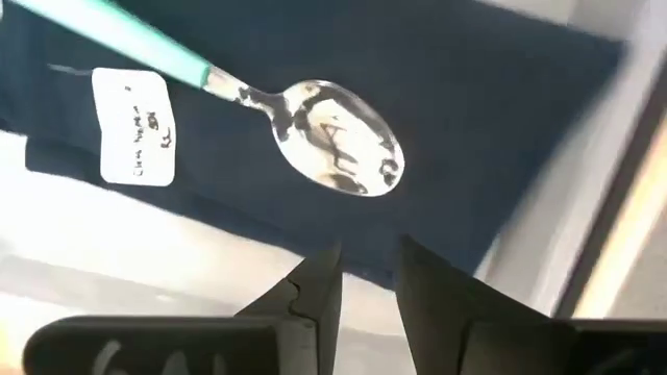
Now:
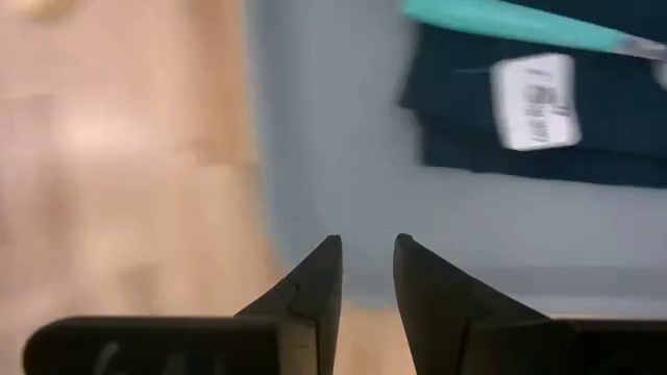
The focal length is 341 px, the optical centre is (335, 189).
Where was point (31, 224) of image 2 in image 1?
out of view
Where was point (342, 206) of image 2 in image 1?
out of view
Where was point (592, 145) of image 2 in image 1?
[191, 188]
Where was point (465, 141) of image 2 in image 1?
[72, 151]
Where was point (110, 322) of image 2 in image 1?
on the gripper
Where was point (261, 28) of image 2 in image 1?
out of view
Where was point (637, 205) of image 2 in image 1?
[246, 254]
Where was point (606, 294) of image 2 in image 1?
hidden
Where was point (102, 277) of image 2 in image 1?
out of view
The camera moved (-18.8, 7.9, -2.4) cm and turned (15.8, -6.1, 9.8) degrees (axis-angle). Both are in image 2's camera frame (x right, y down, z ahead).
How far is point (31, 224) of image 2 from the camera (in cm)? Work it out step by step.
Match in image 1: out of view, so can't triangulate
Estimated depth ≈ 31.0 cm
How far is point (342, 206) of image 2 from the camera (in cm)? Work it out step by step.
Match in image 1: out of view, so can't triangulate
Estimated depth ≈ 23.3 cm
